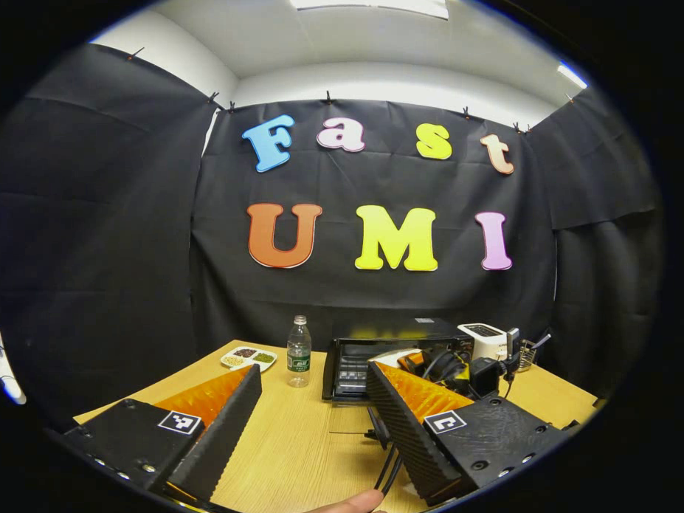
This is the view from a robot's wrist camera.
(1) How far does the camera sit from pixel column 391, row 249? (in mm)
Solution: About 961 mm
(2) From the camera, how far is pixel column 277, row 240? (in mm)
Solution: About 946 mm
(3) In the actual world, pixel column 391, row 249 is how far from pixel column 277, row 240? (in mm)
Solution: About 471 mm
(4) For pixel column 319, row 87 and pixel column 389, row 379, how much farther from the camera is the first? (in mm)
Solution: About 956 mm
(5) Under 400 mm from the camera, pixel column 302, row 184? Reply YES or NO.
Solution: NO
